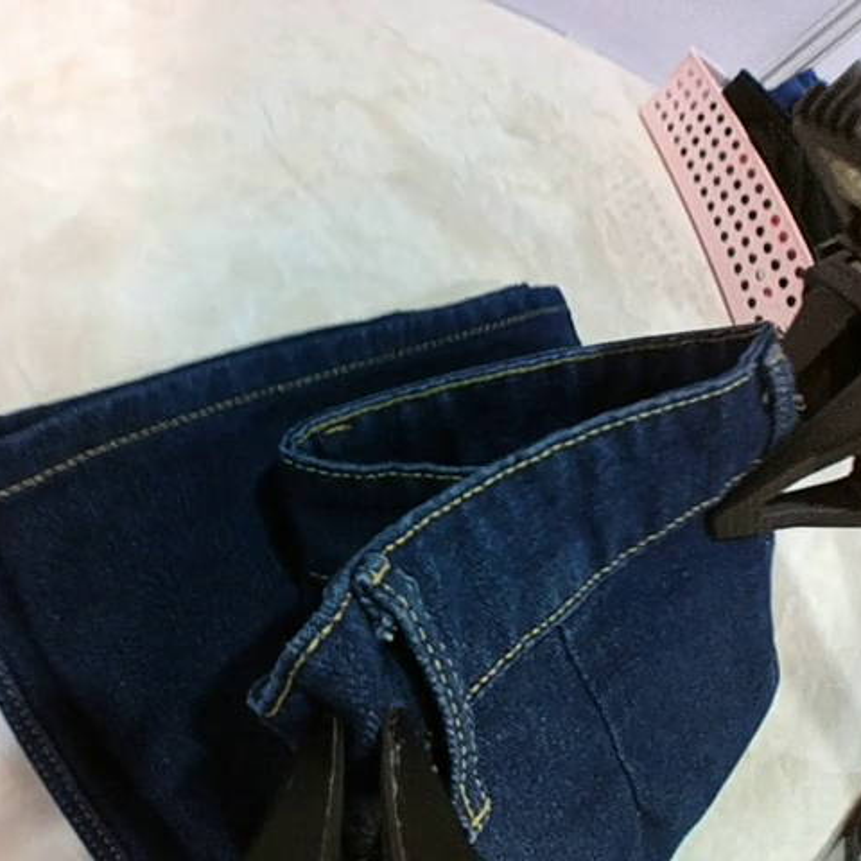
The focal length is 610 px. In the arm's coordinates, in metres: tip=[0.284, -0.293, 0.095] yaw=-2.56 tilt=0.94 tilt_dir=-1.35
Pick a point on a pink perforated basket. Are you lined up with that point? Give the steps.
Pink perforated basket: at (756, 250)
Where the gripper would land if lowered vertically: (361, 736)
Gap right in the picture ≈ 0.341 m
Gap up in the picture ≈ 0.277 m
Picture right, in the arm's axes = (cos(yaw), sin(yaw)) = (cos(-2.56), sin(-2.56)) = (-0.836, -0.549)
Picture up, in the arm's axes = (-sin(yaw), cos(yaw)) = (0.549, -0.836)
Move = gap right · picture right + gap up · picture up = 0.341 · (-0.836, -0.549) + 0.277 · (0.549, -0.836) = (-0.133, -0.419) m
Goal = tip + move = (0.284, -0.293) + (-0.133, -0.419) = (0.151, -0.712) m
Length of the move = √((-0.133)² + (-0.419)²) = 0.440 m
Lined up (within 0.02 m)? 0.440 ≥ 0.02, so no
